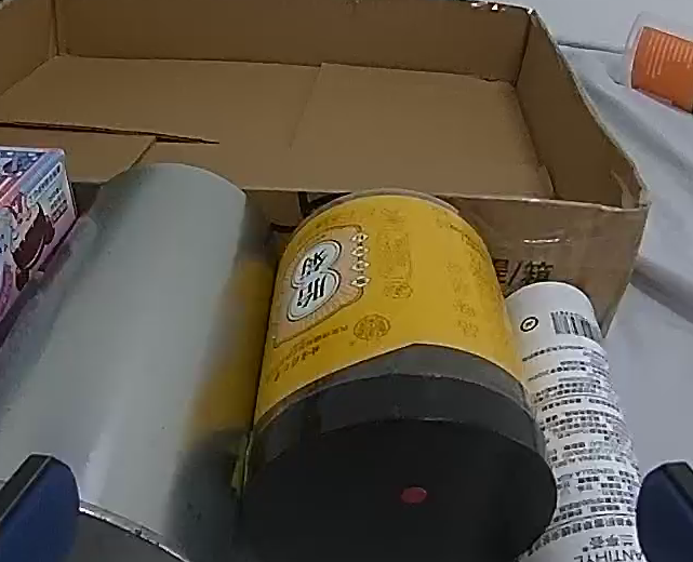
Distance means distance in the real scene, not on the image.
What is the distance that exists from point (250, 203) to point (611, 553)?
0.17 meters

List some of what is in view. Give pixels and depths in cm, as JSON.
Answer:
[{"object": "white bottle", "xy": [588, 469], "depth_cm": 17.9}, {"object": "grey metal can", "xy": [124, 382], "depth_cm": 15.5}, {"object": "black lid", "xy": [392, 382], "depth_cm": 15.2}, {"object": "orange jar", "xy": [683, 62], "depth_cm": 53.3}]

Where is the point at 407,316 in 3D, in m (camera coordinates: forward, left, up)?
(0.170, -0.015, -0.009)

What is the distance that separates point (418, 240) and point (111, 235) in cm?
9.8

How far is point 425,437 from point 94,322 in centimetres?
9.2

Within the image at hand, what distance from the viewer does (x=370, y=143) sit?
425 millimetres

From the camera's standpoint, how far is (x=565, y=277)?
0.26 m

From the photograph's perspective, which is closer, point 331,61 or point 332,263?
point 332,263

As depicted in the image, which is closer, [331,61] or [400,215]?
[400,215]

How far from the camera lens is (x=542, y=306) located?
0.794ft

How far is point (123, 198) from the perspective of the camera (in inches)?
8.79

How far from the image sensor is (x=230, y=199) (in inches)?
9.26

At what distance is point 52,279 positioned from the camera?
0.630 ft

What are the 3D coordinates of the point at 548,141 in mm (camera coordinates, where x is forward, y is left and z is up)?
(406, -130, 90)

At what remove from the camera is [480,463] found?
0.498 feet

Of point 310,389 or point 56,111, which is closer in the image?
point 310,389

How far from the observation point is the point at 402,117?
462 mm

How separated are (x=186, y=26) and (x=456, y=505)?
1.625 feet
